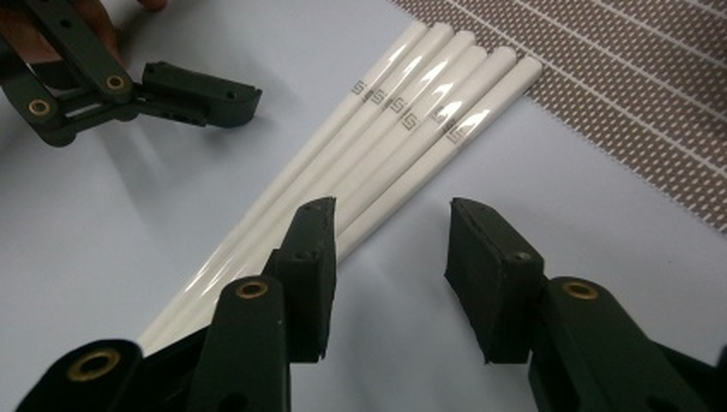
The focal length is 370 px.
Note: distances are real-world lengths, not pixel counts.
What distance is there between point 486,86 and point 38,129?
0.139 meters

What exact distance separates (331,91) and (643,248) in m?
0.115

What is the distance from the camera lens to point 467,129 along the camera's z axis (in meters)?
0.118

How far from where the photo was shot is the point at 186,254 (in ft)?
0.496

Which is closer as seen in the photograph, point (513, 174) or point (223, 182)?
point (513, 174)

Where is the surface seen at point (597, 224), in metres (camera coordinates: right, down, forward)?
(0.066, 0.005, 0.104)

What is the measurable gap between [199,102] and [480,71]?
0.325ft

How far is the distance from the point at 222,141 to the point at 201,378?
0.130 m

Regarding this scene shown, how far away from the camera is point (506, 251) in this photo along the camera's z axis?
69 millimetres

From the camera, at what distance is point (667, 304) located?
94 millimetres

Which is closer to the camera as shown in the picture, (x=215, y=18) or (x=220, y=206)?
(x=220, y=206)

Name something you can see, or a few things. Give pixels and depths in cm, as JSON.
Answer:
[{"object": "chopsticks", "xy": [403, 121], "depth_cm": 12.5}]

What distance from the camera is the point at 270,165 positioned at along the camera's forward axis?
5.84 inches

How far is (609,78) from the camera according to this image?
0.113 meters

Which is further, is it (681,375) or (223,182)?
(223,182)

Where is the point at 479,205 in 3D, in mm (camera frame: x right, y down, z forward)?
(28, 0, 89)

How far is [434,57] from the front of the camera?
12.8 centimetres

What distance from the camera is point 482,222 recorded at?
8.1 cm
